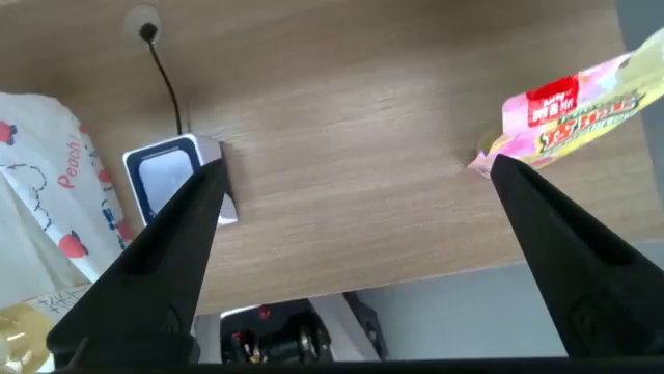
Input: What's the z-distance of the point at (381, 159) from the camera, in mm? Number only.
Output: 434
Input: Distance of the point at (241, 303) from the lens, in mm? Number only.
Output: 433
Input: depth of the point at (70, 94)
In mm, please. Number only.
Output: 483
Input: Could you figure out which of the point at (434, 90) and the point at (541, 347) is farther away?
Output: point at (541, 347)
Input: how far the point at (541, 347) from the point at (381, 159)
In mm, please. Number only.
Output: 1195
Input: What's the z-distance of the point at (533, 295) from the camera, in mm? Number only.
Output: 1209
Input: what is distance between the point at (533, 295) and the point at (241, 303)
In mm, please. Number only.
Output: 1172
